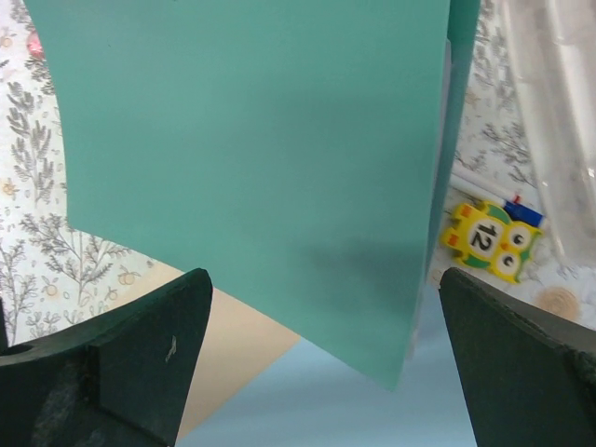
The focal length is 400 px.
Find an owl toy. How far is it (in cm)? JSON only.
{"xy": [489, 239], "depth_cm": 32.0}
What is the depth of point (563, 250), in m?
0.330
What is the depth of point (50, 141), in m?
0.347
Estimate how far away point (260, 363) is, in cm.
33.4
